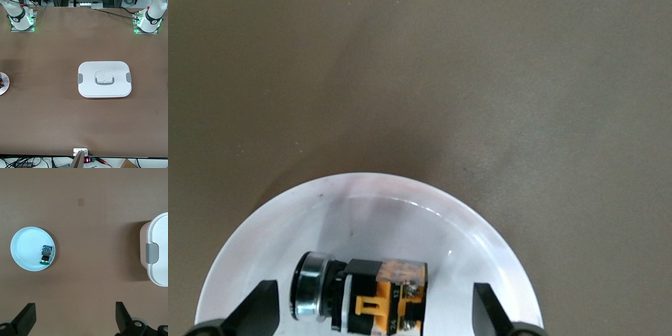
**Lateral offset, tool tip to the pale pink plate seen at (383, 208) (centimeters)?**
0.1 centimeters to the right

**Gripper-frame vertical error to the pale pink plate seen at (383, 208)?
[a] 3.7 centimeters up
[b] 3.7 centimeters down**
[a] 3.7 centimeters up

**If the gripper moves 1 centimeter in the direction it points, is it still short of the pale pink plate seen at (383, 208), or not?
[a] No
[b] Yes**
[b] Yes

